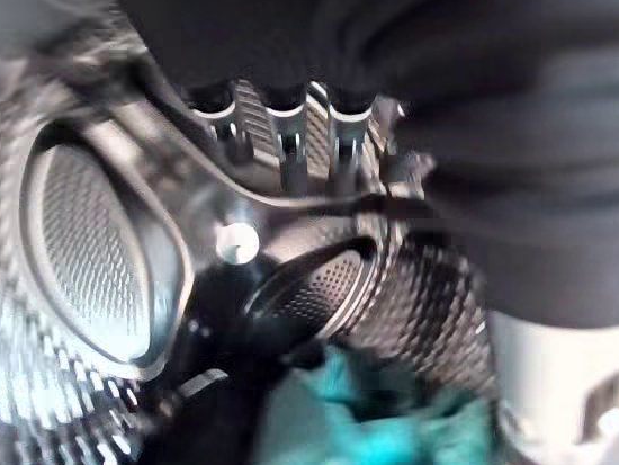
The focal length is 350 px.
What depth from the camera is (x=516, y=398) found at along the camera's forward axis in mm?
79

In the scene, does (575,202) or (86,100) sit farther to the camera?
(86,100)

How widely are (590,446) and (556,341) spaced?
0.124ft

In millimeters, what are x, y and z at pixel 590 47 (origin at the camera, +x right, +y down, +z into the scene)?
(36, -24, 44)

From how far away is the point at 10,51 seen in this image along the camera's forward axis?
0.425 feet

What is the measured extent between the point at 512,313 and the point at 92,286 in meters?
0.151

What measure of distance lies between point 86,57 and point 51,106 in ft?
0.076

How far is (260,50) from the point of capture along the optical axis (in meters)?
0.076

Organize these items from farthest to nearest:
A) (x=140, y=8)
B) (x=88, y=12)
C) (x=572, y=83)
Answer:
(x=88, y=12) > (x=140, y=8) > (x=572, y=83)

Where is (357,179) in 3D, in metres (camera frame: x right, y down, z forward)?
(0.024, -0.027, 0.180)

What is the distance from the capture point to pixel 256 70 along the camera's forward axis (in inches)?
3.21

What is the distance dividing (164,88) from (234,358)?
12.0 cm

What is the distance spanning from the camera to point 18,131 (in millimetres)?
137

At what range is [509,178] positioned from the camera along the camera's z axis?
0.184ft

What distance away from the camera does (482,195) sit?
0.060 m

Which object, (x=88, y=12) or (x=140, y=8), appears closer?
(x=140, y=8)

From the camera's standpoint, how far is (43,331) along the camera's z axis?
13.3 centimetres

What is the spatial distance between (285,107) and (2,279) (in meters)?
0.116

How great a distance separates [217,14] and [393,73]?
36mm

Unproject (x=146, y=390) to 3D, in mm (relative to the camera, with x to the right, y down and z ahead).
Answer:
(-60, 58, 130)

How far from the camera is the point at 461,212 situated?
6.2 cm

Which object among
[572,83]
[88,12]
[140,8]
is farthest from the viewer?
[88,12]

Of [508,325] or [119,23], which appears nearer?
[508,325]
